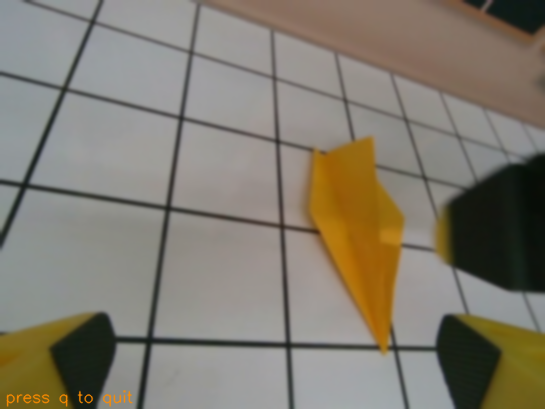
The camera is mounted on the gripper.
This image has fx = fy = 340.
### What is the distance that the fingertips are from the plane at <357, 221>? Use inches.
9.2 inches.

